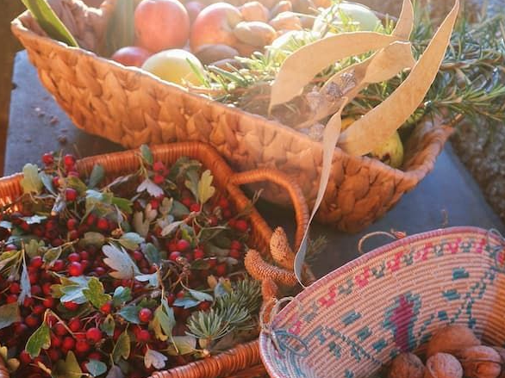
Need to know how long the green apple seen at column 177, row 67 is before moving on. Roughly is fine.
5 cm.

